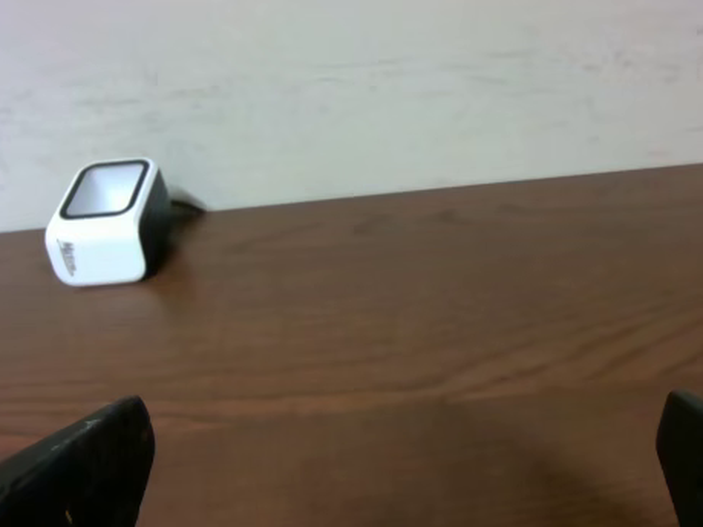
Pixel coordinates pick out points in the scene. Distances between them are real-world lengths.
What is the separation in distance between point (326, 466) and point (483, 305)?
174 mm

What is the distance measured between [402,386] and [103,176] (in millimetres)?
372

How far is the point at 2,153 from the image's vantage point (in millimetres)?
580

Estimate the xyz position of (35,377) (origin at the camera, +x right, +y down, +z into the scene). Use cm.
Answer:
(-23.0, 8.4, 38.6)

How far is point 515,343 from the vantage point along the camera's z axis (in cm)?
33.9

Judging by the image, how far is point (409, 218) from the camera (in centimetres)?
52.4

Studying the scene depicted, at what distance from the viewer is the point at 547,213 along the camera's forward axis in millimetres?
491

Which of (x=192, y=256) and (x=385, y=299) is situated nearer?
(x=385, y=299)

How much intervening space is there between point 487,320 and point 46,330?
0.362 m

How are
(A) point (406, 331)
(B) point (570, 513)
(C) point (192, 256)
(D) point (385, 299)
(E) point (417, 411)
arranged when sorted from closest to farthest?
(B) point (570, 513), (E) point (417, 411), (A) point (406, 331), (D) point (385, 299), (C) point (192, 256)

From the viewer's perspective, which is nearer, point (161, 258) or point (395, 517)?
point (395, 517)

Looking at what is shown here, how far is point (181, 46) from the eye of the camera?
517 millimetres

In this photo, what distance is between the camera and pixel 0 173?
0.592m

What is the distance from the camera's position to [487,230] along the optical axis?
18.89 inches

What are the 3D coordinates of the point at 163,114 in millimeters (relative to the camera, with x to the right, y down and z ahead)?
(-200, -160, 551)

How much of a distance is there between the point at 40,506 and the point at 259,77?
1.687ft

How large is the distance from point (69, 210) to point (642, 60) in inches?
23.37

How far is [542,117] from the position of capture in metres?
0.532

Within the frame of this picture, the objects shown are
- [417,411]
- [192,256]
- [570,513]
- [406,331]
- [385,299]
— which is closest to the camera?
[570,513]

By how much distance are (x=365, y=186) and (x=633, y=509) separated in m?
0.428

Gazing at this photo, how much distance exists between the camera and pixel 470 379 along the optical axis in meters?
0.318

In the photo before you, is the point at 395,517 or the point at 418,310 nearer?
the point at 395,517

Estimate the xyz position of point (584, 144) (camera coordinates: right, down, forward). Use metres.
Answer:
(0.268, -0.136, 0.545)
